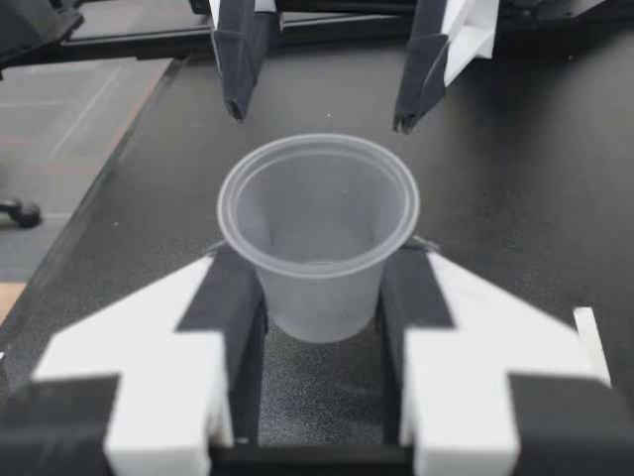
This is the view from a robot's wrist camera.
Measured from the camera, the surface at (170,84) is 59 centimeters away.
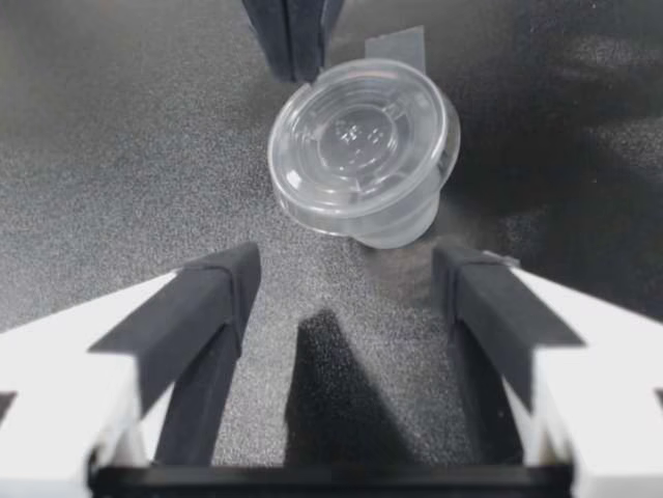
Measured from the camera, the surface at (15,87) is 25 centimeters away.
